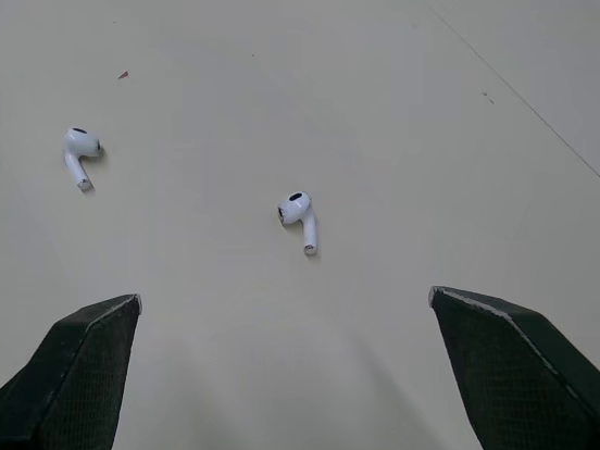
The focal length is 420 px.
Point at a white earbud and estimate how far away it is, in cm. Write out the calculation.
Position in the image: (79, 141)
Edges: (72, 176), (86, 132)
Apparent span = √((86 − 72)² + (176 − 132)²) = 46 px
Real span ≈ 2.2 cm
Distance from the camera = focal length × real span ÷ apparent span = 420 × 2.2 ÷ 46 = 20.1 cm
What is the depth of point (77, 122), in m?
0.21
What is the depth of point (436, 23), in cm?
27.7
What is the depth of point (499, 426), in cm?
7.5
